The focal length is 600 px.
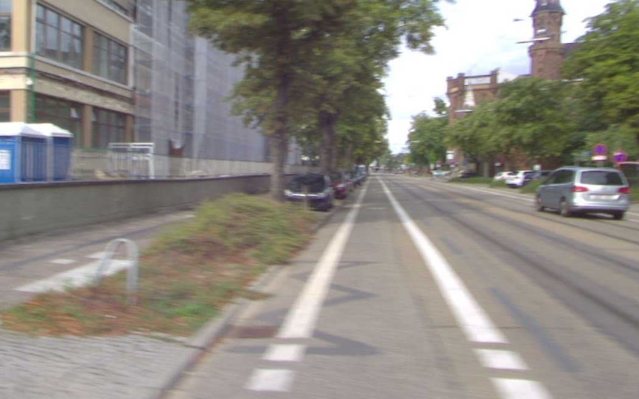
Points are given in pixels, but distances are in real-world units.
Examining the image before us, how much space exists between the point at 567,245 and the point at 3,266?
11289mm

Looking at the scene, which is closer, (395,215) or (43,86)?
(395,215)

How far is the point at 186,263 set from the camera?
8740mm

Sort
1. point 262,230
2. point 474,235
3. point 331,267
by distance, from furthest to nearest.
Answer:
point 474,235
point 262,230
point 331,267

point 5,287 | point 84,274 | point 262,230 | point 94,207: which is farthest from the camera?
point 94,207

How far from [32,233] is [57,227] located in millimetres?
963

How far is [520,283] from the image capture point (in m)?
8.81

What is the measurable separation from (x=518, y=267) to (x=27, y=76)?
2316cm

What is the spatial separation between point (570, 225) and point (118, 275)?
49.4 ft

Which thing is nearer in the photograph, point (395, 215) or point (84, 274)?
point (84, 274)

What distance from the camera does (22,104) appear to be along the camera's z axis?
25451 millimetres

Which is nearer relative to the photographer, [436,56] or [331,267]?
[331,267]

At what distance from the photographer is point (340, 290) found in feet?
26.8

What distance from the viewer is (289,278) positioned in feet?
29.5

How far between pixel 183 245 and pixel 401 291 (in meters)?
3.37

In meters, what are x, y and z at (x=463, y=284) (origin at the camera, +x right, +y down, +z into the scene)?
(1.93, 1.12, 8.55)

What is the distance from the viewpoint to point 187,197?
20.3 meters

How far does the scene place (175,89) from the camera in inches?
1601

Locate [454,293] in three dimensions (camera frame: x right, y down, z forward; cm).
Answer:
(170, 116, 801)

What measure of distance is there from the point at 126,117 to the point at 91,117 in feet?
18.3

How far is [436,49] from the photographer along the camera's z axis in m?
25.4

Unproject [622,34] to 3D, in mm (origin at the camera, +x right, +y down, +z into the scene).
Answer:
(15608, -8308, 33205)

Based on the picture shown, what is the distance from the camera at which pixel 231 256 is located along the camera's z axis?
9368 millimetres
